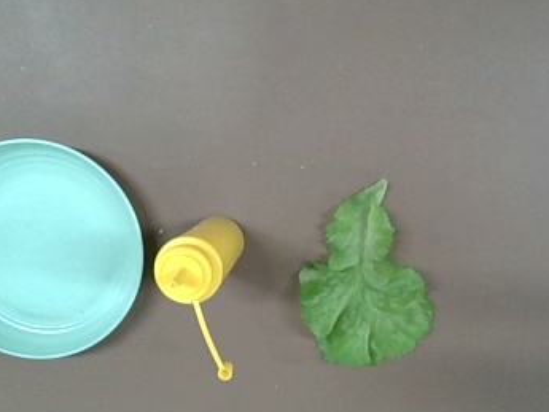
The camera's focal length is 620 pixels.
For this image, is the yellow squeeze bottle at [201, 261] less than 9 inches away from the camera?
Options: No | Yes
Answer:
No
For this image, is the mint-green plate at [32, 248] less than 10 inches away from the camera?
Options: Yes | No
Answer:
No
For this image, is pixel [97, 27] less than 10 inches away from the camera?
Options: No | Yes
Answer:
No
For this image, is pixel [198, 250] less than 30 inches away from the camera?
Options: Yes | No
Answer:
Yes
